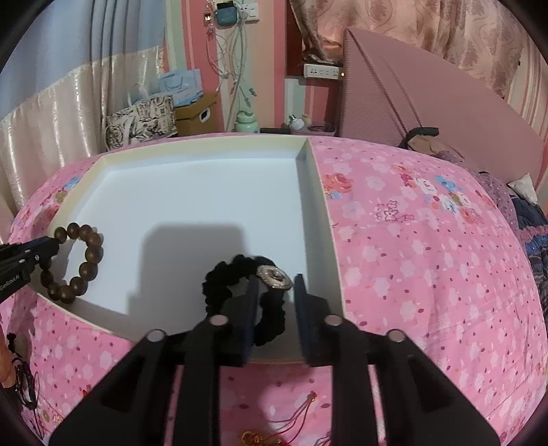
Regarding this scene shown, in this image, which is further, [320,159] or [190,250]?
[320,159]

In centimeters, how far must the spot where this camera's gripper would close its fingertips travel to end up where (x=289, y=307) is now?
2.0

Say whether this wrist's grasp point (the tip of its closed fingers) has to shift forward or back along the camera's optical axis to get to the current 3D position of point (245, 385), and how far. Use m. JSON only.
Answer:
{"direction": "back", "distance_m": 0.023}

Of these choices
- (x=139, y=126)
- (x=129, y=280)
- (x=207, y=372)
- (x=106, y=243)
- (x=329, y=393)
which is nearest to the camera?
(x=207, y=372)

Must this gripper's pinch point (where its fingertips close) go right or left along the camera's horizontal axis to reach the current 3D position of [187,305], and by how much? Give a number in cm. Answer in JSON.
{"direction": "left", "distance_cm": 6.7}

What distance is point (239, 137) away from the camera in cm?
24.7

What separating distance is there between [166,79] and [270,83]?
1.519ft

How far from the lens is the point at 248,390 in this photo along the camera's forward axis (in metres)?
0.10

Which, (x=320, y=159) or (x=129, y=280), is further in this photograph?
(x=320, y=159)

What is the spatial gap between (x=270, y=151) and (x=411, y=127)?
81.4 centimetres

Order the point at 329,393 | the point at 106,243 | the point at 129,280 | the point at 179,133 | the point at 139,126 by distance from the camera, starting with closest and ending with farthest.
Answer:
the point at 329,393 → the point at 129,280 → the point at 106,243 → the point at 139,126 → the point at 179,133

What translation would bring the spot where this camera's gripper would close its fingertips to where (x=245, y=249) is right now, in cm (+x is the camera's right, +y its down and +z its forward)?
(-2.5, -1.6, 4.7)

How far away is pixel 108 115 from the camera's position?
453 millimetres

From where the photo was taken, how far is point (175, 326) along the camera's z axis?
5.16 inches

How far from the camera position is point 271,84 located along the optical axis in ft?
2.51

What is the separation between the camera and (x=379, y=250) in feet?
0.56

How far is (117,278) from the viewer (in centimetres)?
15.2

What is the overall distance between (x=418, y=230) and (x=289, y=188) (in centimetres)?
14.7

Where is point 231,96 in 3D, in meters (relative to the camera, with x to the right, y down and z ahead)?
(-0.195, -0.580, 0.808)

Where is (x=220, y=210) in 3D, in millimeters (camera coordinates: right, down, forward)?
(-54, -15, 207)

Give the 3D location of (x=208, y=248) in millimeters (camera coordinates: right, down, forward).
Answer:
(-58, 20, 177)

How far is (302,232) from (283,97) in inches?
33.22

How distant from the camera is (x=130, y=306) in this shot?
0.14m

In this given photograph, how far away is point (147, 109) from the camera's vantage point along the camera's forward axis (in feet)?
1.56

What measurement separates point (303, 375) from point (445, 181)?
1.088ft

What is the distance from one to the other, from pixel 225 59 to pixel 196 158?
2.454 ft

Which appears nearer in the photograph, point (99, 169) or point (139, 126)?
point (99, 169)
